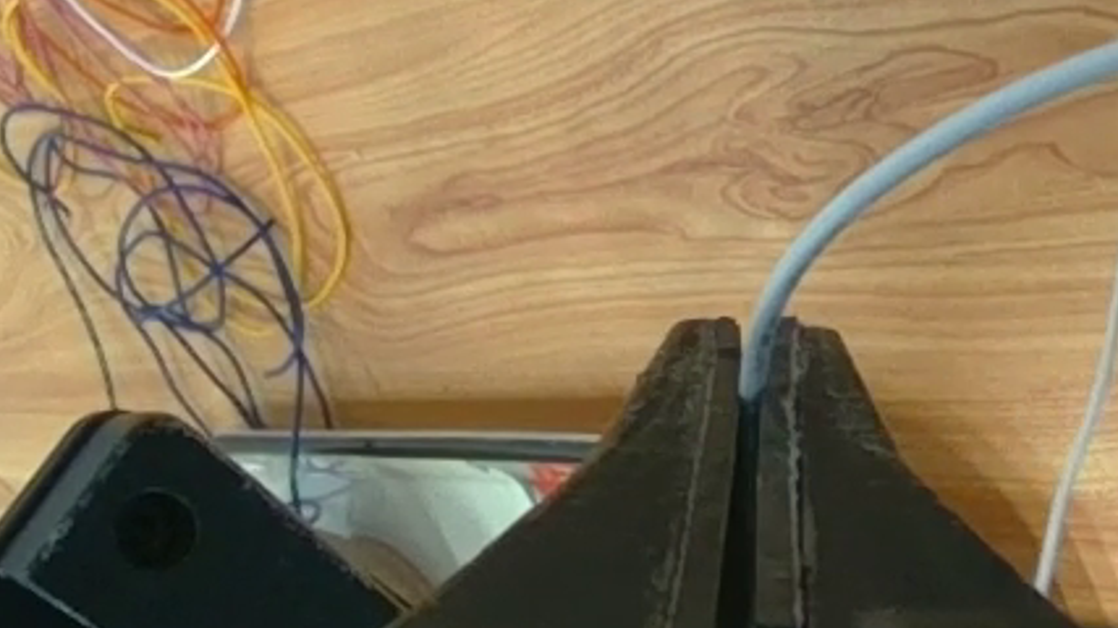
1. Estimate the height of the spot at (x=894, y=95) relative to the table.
Around 0.0 centimetres.
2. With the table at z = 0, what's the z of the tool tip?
Around 13.6 centimetres.
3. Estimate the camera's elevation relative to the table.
Around 22.5 centimetres.
